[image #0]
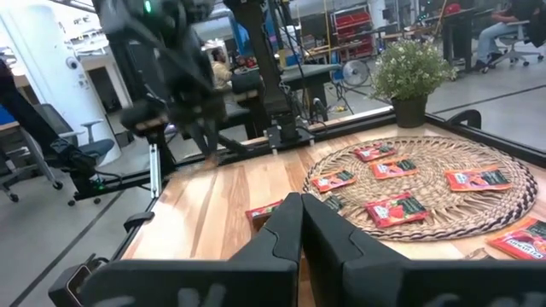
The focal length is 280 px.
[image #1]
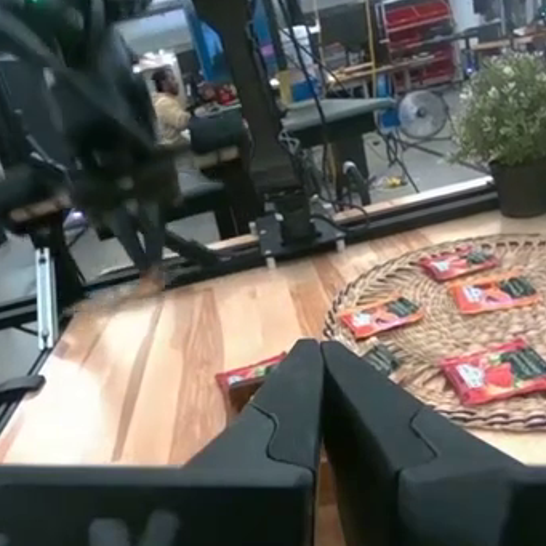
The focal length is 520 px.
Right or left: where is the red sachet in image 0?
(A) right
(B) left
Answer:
A
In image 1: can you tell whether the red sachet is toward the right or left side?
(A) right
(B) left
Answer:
A
